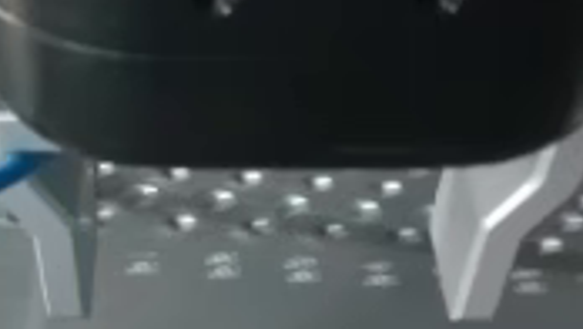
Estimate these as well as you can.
Can you tell me whether the surface at (330, 213) or the surface at (182, 290) is closer to the camera?
Options: the surface at (330, 213) | the surface at (182, 290)

the surface at (182, 290)

does the camera sit more than 50 cm from the surface at (353, 209)
Options: No | Yes

No

Can you tell how far the surface at (8, 290) is from the camera?
Options: 38.4 cm | 22.1 cm

22.1 cm

What is the Euclidean distance between the surface at (229, 246) and the surface at (353, 209)?
Options: 2.1 cm | 4.0 cm

4.0 cm

Is the separation between the surface at (51, 323) and the camera under 38 cm?
Options: No | Yes

Yes

